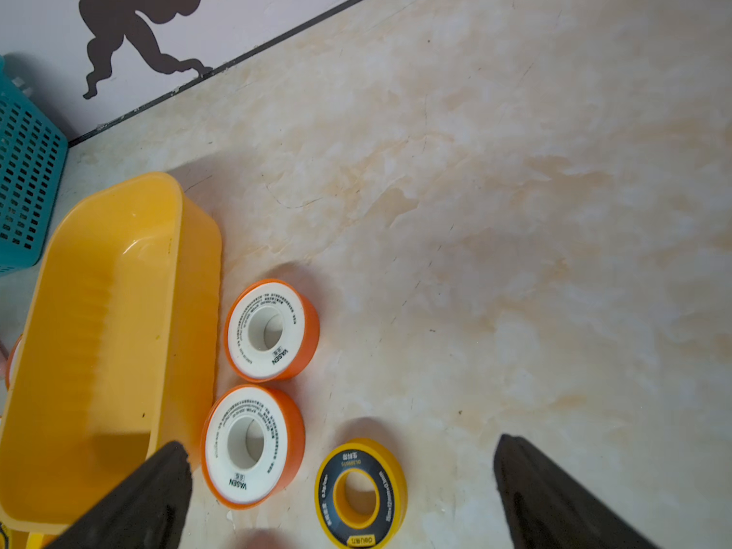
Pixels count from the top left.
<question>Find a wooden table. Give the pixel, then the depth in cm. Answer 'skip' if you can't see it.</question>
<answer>skip</answer>
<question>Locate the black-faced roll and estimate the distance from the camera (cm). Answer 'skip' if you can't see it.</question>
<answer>column 361, row 495, 21.0 cm</answer>
